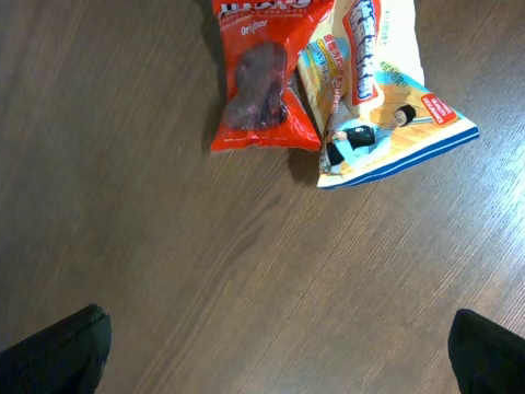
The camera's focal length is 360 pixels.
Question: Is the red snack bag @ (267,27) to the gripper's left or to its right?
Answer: left

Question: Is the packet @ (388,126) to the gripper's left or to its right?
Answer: right

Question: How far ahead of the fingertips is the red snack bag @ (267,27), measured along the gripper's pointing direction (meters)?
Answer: roughly 0.248 meters

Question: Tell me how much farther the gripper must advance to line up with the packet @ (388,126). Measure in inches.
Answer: roughly 8.5 inches

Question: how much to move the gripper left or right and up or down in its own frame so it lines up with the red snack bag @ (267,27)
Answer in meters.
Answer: left: 0.010 meters, then up: 0.076 meters

